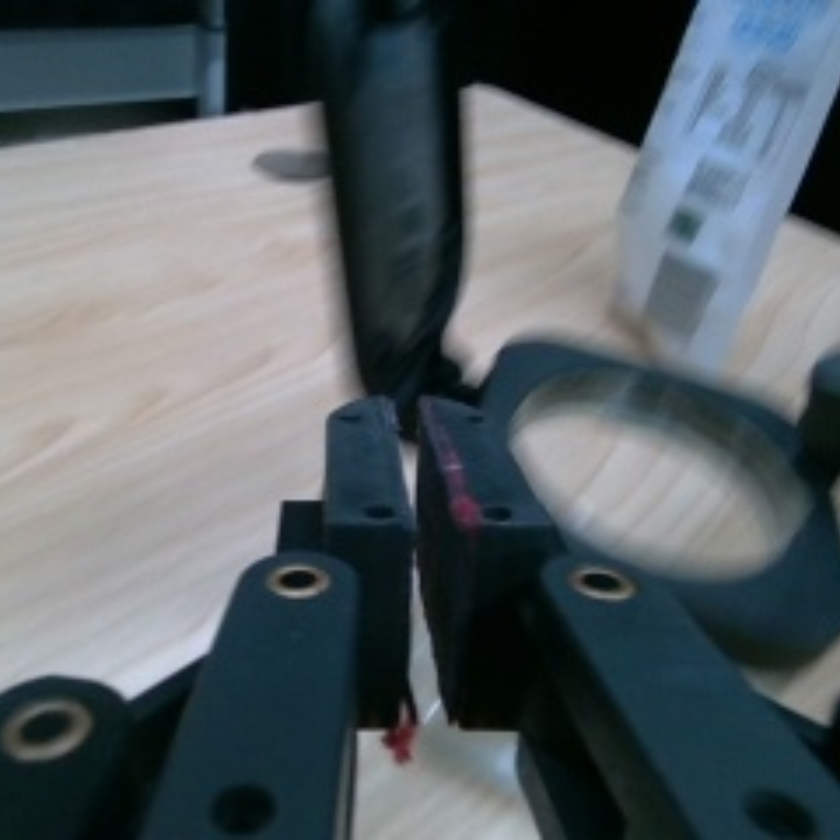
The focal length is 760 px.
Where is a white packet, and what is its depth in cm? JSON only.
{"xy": [764, 50], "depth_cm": 27.2}
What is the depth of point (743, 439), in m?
0.162
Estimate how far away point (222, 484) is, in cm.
24.7
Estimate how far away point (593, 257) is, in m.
0.405
